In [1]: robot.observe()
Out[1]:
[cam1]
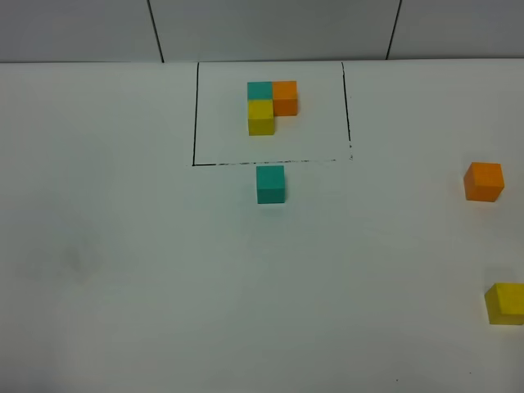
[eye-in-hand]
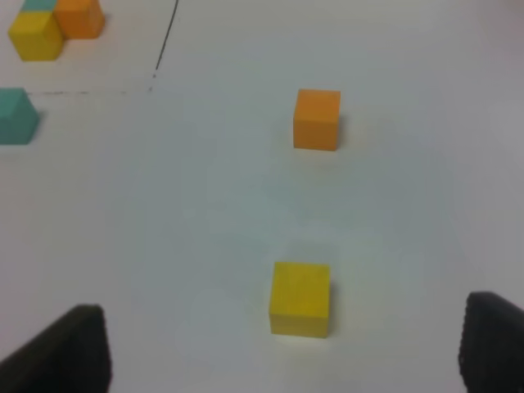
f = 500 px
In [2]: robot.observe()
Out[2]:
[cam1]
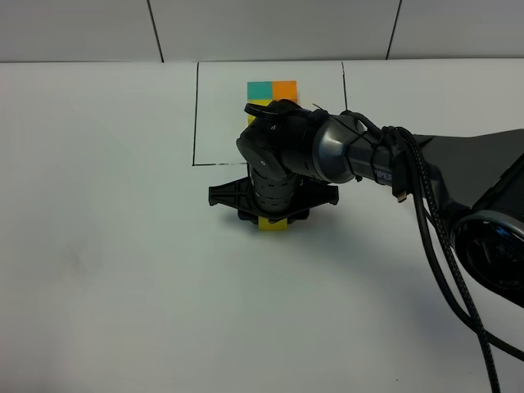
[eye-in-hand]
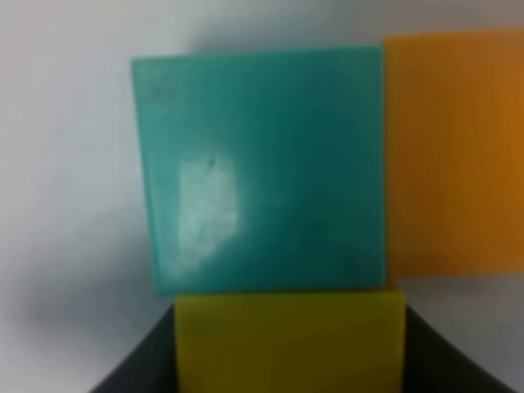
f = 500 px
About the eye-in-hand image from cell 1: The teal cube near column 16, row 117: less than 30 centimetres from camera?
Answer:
no
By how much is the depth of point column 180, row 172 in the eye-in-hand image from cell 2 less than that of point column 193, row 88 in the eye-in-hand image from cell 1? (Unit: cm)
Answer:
40.7 centimetres
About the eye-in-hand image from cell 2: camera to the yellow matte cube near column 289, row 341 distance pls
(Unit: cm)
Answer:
10.1 centimetres
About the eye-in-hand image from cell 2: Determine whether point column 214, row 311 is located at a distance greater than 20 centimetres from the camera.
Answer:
no
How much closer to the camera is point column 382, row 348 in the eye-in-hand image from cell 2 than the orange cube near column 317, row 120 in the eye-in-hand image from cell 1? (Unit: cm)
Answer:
31.0 centimetres
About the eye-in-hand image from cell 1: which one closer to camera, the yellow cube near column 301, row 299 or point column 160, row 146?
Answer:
the yellow cube near column 301, row 299
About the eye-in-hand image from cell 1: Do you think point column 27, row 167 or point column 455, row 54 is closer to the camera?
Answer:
point column 27, row 167
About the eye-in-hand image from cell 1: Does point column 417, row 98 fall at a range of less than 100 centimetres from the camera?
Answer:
yes
